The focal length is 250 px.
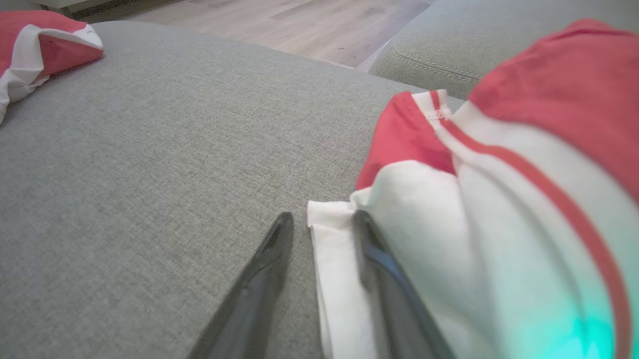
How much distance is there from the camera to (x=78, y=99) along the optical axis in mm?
174

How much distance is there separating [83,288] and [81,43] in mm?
239

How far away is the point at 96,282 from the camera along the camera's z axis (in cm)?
8.9

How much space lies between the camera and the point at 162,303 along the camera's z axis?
0.277 feet

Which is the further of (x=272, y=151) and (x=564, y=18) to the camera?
(x=564, y=18)

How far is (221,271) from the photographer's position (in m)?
0.091

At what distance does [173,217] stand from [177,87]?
0.129 m

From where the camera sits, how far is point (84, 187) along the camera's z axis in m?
0.118

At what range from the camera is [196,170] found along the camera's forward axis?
124 mm

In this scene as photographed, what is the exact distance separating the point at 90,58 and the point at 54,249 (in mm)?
214

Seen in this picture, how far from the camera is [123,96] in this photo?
0.575 feet

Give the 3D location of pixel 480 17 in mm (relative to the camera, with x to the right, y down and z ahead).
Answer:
(246, -279, 363)

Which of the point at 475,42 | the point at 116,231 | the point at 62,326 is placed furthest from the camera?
the point at 475,42

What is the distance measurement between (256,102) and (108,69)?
6.15 inches

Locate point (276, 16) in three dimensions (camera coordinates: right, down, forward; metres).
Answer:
(-0.255, -1.089, 1.436)

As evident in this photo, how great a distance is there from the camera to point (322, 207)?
0.110 metres

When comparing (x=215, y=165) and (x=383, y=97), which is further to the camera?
(x=383, y=97)

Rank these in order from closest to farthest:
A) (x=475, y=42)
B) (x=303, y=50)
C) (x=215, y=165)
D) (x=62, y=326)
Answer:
(x=62, y=326)
(x=215, y=165)
(x=475, y=42)
(x=303, y=50)

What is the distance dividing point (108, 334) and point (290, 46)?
1.317 m

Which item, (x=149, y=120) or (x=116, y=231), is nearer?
(x=116, y=231)

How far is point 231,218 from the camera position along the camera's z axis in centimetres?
10.6

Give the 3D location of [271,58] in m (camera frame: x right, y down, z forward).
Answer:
(-0.045, -0.131, 0.225)

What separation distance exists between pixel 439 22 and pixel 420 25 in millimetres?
27
